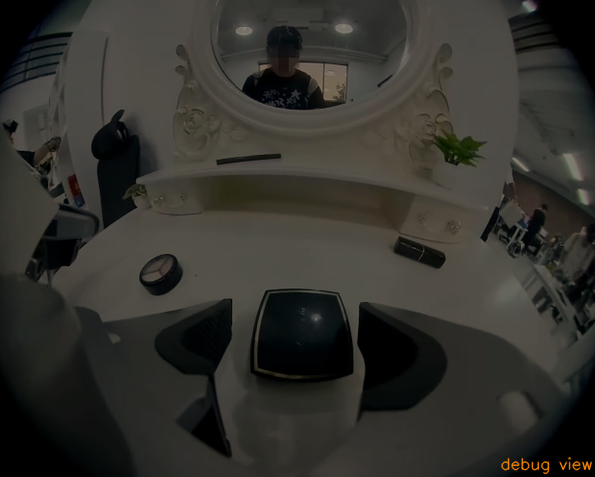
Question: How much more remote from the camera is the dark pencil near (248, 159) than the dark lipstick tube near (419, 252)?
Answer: 8.4 centimeters

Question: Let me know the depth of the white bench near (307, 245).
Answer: 19.5 centimeters

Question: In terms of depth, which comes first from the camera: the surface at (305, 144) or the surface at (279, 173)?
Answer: the surface at (279, 173)

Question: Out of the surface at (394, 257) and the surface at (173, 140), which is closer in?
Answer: the surface at (394, 257)

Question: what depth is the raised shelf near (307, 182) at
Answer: 30.0 centimeters

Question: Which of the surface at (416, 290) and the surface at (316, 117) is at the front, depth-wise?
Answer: the surface at (416, 290)

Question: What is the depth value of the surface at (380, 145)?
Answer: 23.4 centimeters

